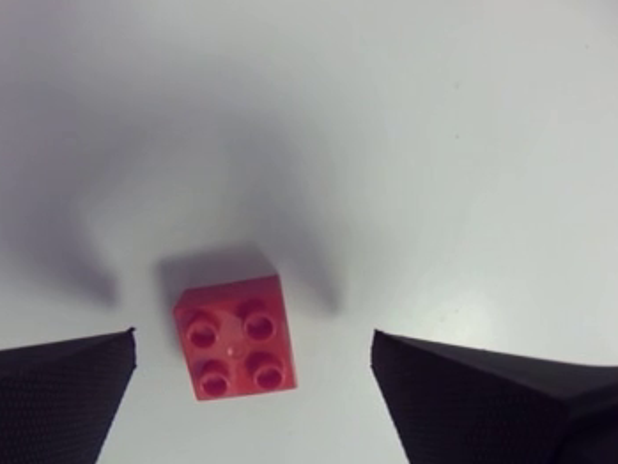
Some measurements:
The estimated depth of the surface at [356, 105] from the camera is 122 mm.
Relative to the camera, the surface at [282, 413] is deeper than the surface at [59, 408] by 75 mm.
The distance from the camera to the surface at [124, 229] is 120 mm.
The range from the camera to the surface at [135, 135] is 116 mm.
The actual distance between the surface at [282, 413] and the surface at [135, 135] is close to 109 mm.
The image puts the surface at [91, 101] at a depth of 112 mm.
